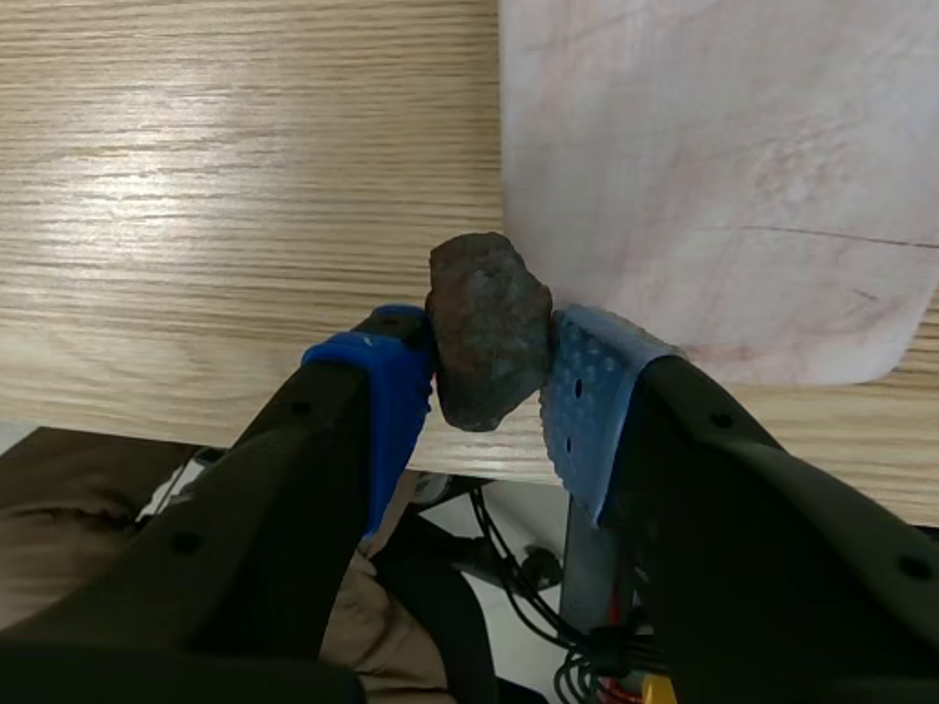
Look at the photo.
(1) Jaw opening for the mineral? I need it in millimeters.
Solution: 22 millimetres
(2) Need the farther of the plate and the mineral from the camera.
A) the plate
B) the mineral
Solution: B
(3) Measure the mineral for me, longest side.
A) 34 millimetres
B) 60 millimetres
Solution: A
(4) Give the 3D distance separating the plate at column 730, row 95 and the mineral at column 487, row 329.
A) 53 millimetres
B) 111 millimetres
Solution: A
